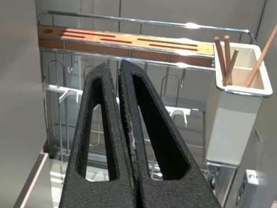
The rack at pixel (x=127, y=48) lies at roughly 0.657 metres from the camera.
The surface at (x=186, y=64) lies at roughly 0.650 metres from the camera.
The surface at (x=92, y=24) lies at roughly 0.802 metres from the camera.
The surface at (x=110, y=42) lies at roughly 0.656 metres from the camera.
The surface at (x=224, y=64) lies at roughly 0.574 metres from the camera.
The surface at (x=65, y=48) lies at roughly 0.669 metres from the camera.
